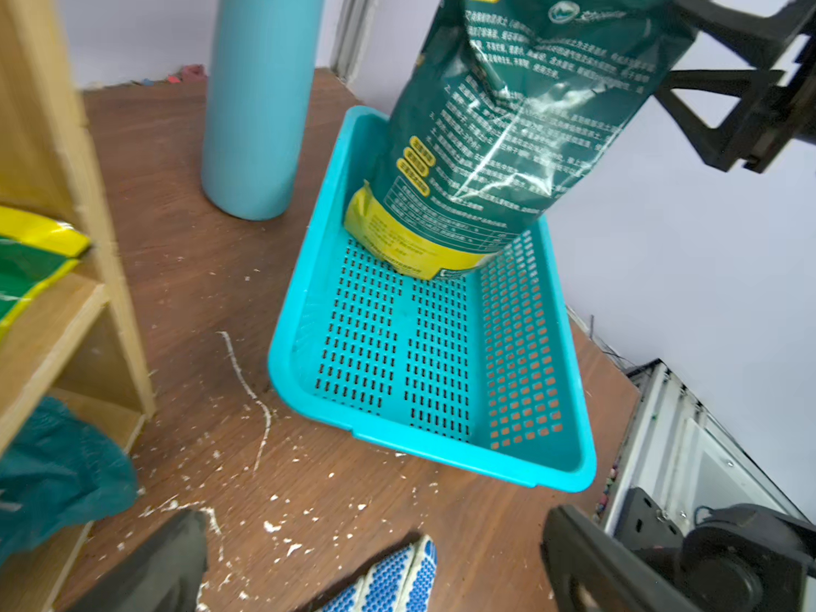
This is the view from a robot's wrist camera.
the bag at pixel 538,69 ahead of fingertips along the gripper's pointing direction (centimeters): 26.6
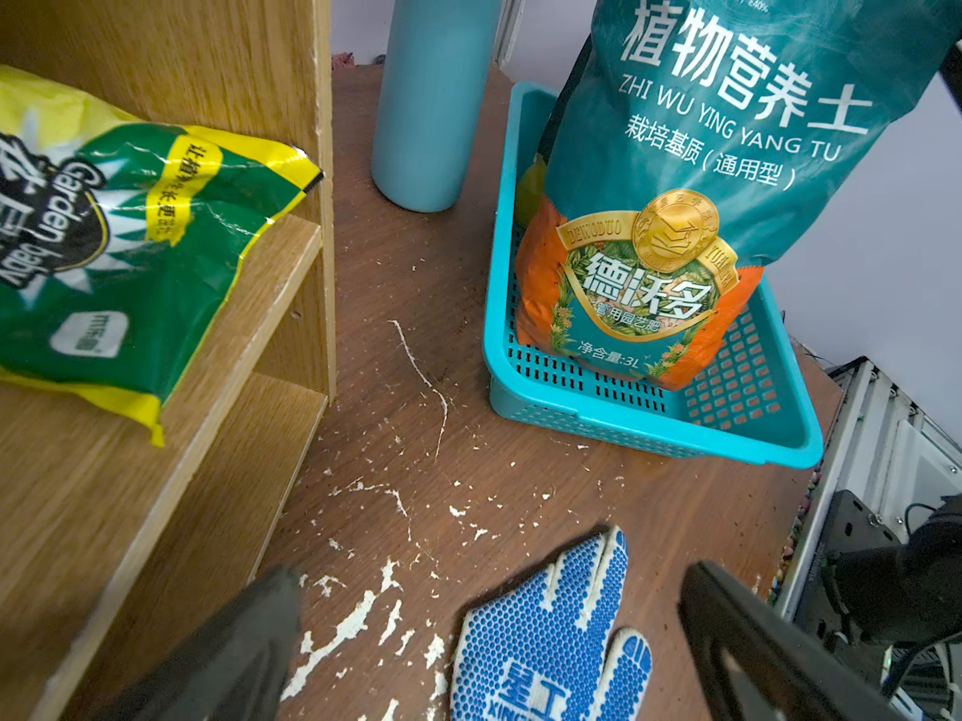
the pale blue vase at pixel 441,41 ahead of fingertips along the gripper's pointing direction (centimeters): 32.1
